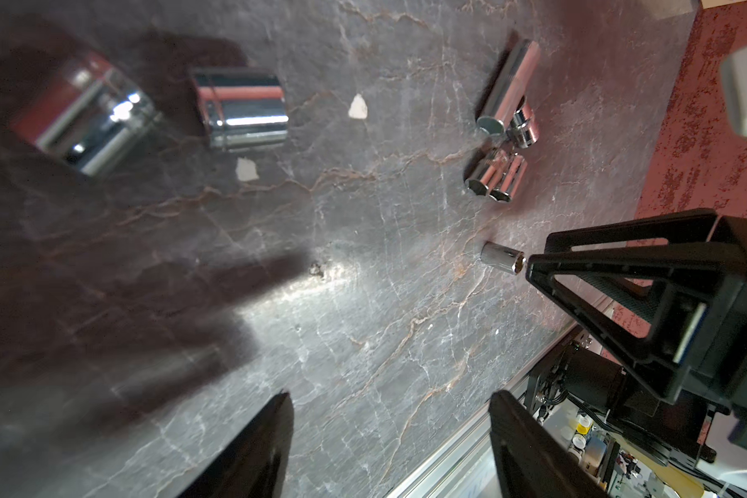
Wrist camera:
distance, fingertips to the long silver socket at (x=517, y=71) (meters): 0.166
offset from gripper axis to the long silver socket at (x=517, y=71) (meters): right by 0.069, up by 0.099
